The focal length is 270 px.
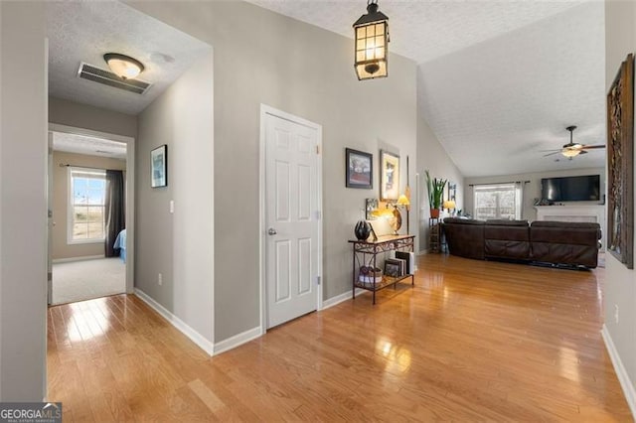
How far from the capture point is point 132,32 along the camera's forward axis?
1.98 m

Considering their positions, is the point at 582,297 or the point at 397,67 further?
the point at 397,67

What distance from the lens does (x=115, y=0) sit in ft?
5.59

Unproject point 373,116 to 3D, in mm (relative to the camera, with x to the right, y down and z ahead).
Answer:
(764, -1314, 3764)

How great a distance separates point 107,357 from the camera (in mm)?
2055

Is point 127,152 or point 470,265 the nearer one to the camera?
point 127,152

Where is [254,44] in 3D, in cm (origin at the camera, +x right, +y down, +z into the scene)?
(-56, -148, 240)

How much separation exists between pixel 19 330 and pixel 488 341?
10.0 feet

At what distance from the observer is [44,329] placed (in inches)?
54.4

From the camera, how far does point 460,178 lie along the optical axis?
938 centimetres

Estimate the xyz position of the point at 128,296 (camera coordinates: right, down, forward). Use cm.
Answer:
(-242, 109, 348)

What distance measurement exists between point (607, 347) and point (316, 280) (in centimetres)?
246

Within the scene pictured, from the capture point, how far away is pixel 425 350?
7.00ft

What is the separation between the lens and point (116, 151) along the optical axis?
5.69m

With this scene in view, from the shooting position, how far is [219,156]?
2139 mm

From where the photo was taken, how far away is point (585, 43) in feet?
13.4

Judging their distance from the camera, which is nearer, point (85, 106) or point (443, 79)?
point (85, 106)

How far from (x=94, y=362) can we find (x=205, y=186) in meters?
1.51

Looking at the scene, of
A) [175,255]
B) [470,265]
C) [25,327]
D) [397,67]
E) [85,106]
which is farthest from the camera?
[470,265]

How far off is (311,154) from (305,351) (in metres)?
1.88

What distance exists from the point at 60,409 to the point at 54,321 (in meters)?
1.74

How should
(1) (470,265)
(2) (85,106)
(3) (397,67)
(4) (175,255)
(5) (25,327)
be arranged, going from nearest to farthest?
(5) (25,327) → (4) (175,255) → (2) (85,106) → (3) (397,67) → (1) (470,265)

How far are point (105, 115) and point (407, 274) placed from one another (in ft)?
14.7
